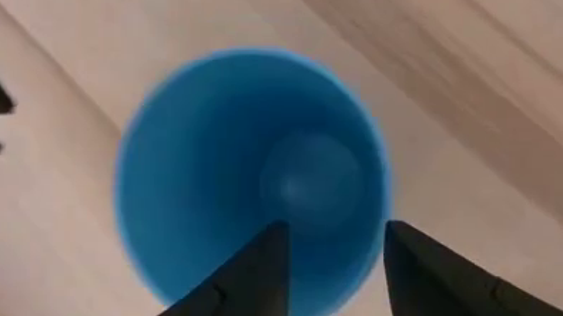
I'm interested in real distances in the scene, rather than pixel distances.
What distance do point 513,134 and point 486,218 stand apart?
4.0 cm

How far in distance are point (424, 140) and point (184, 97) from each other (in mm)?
121

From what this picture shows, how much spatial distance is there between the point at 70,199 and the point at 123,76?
0.241 ft

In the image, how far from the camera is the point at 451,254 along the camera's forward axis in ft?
0.282

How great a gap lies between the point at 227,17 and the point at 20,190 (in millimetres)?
151

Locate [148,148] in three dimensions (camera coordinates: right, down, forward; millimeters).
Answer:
(-40, -3, 143)

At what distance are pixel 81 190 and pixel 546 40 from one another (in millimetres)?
244

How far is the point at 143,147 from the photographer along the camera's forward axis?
5.53 inches

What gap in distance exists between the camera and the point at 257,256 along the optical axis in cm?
8.3

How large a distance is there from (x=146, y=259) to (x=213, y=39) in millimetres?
138

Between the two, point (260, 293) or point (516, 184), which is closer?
point (260, 293)

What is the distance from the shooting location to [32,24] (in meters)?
0.265

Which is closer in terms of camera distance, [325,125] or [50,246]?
[325,125]

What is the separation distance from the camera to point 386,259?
0.102 metres

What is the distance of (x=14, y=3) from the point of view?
0.268 metres

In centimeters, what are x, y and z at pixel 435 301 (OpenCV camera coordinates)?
(2.6, 2.4, 7.6)

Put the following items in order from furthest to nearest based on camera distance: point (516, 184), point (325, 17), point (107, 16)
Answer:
1. point (107, 16)
2. point (325, 17)
3. point (516, 184)

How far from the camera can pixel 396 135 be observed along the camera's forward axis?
0.713ft

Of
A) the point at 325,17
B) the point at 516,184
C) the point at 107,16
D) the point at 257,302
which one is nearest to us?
the point at 257,302

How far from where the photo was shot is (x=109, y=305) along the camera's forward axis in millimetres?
249

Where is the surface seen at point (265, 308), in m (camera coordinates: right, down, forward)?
(-0.002, 0.022, 0.068)

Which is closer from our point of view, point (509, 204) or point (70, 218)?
point (509, 204)

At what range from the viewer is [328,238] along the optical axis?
0.221m
